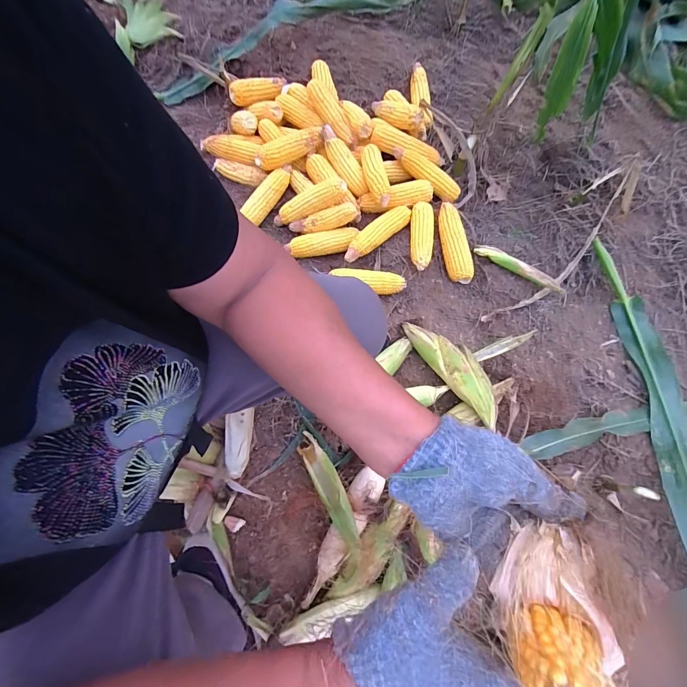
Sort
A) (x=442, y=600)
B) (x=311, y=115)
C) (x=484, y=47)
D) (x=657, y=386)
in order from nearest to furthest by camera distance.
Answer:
(x=442, y=600)
(x=657, y=386)
(x=311, y=115)
(x=484, y=47)

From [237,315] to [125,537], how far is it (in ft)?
0.677

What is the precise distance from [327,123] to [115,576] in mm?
1005

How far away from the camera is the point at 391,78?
1.027 metres

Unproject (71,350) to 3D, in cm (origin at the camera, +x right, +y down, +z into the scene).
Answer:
(-16.9, 0.4, 20.8)

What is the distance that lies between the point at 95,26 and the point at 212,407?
0.363 metres

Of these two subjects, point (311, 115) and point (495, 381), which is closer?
point (495, 381)

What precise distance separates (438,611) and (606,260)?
92.7 centimetres

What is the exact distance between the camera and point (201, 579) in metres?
0.570

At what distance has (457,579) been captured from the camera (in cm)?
23.0

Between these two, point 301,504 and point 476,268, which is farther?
point 476,268

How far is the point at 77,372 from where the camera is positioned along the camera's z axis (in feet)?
0.716

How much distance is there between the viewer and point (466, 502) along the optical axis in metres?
0.249

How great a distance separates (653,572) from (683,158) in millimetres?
1066

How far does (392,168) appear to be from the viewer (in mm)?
935

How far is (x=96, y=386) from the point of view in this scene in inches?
9.16

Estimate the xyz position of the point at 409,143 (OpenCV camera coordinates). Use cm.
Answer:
(17.8, -54.0, 90.8)

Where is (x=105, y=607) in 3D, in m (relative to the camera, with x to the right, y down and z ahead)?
(-0.211, 0.234, 0.298)

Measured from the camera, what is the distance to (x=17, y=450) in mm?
198

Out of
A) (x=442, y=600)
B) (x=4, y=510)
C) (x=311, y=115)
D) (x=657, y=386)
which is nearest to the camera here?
(x=4, y=510)

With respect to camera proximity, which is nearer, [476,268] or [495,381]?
[495,381]

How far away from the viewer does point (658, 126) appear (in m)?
0.981

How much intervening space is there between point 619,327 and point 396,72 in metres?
0.967
